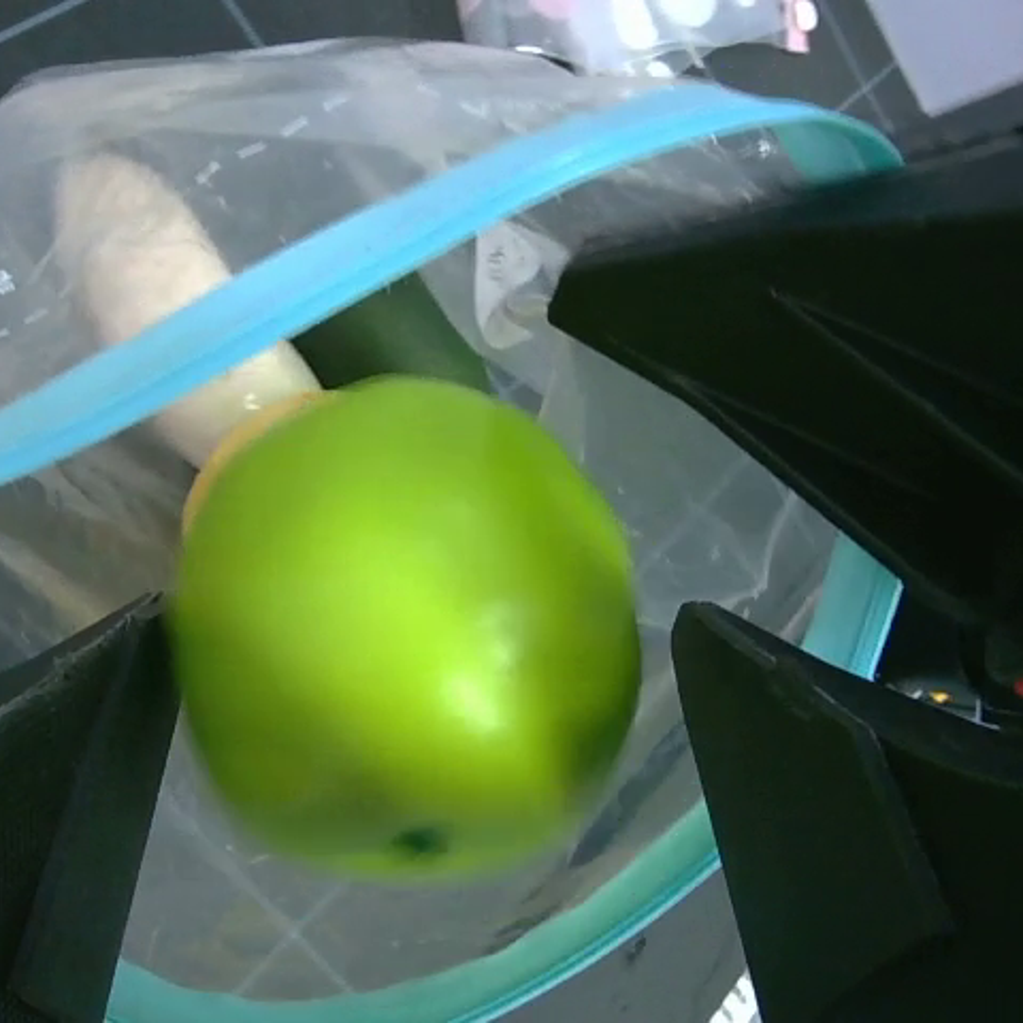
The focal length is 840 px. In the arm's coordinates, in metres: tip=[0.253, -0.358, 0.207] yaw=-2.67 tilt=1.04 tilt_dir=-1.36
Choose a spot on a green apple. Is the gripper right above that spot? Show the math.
Green apple: at (401, 619)
Going straight down, the gripper lands at: (430, 618)
Gap right in the picture ~ -0.017 m
Gap up in the picture ~ 0.001 m
Picture right, in the arm's axes = (cos(yaw), sin(yaw)) = (cos(-2.67), sin(-2.67)) = (-0.891, -0.454)
Picture up, in the arm's axes = (-sin(yaw), cos(yaw)) = (0.454, -0.891)
Move = gap right * picture right + gap up * picture up = -0.017 * (-0.891, -0.454) + 0.001 * (0.454, -0.891) = (0.016, 0.007) m
Target = tip + move = (0.253, -0.358) + (0.016, 0.007) = (0.269, -0.351) m
Distance to move = sqrt(0.016**2 + 0.007**2) = 0.017 m
Lined up (within 0.02 m)? 0.017 < 0.02, so yes
